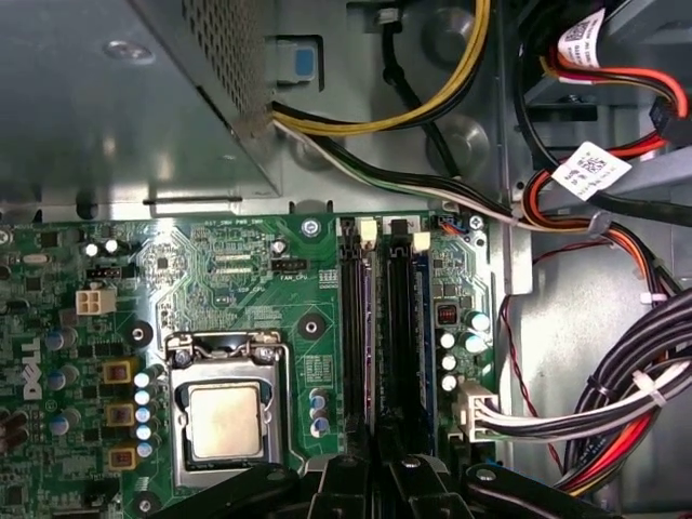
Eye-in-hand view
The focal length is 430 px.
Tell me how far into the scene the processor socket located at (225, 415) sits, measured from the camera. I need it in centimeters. 18.1
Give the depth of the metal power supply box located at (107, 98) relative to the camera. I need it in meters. 0.075
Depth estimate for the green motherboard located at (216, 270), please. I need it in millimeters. 186
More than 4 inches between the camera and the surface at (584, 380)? Yes.
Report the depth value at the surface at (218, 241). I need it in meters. 0.186
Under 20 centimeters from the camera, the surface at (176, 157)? Yes.
